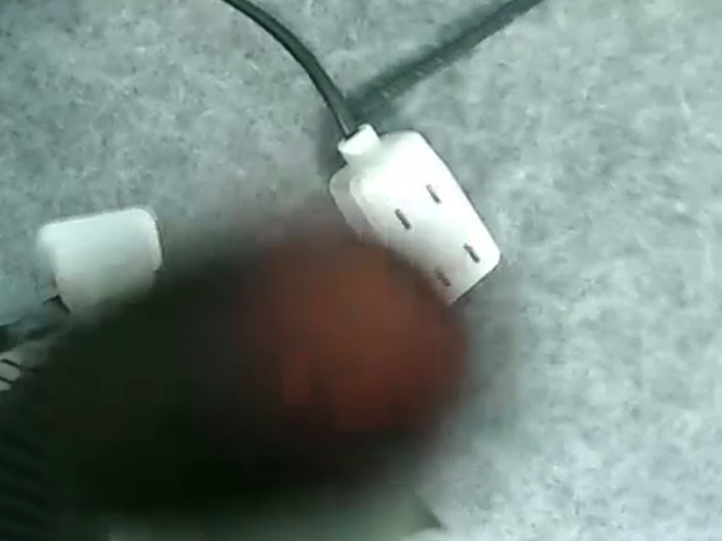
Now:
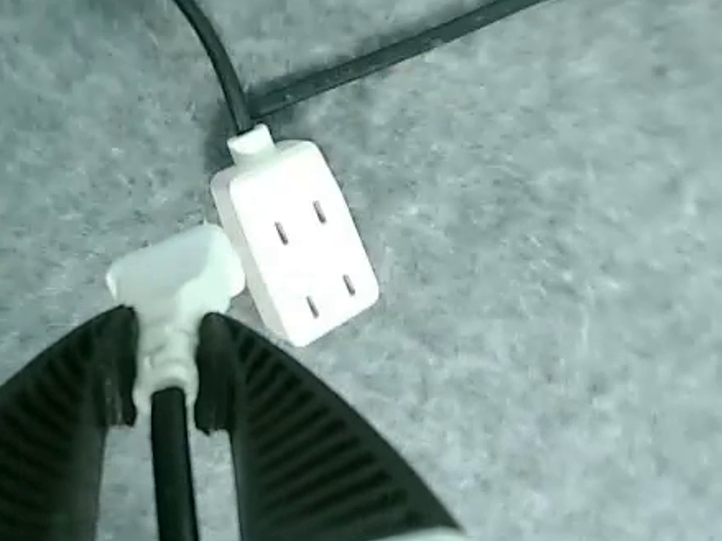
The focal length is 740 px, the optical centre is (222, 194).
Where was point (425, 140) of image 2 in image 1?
[519, 107]
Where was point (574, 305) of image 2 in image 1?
[692, 232]
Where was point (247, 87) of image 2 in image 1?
[346, 94]
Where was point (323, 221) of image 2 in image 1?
[438, 201]
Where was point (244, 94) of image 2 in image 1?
[345, 100]
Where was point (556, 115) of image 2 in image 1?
[641, 58]
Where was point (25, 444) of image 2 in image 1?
on the gripper
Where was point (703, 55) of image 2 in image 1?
out of view
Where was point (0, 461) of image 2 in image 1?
on the gripper
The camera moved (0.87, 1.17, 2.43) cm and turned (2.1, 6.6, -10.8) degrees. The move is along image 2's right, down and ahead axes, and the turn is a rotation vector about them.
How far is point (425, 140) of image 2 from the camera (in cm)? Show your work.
Match in image 1: (519, 107)
Lens distortion: small
Corrected for the turn = (519, 107) rotated by (-2.1, -6.6, 10.8) degrees = (432, 184)
Disparity in y = 184 − 140 = 44 px
Pixels from centre = 184 − 194 = -10 px
Depth = (focal length × move down − pixels from centre × move ahead) / disparity = (740 × 1.17 − (-10) × 2.43) / 44 = (865.8 − (-24.3)) / 44 = 890.1 / 44 = 20.2 cm
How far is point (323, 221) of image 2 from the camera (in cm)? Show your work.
Match in image 1: (438, 201)
Lens distortion: small
Corrected for the turn = (438, 201) rotated by (-2.1, -6.6, 10.8) degrees = (341, 259)
Disparity in y = 259 − 221 = 38 px
Pixels from centre = 259 − 194 = 65 px
Depth = (focal length × move down − pixels from centre × move ahead) / disparity = (740 × 1.17 − 65 × 2.43) / 38 = (865.8 − 157.95) / 38 = 707.85 / 38 = 18.6 cm
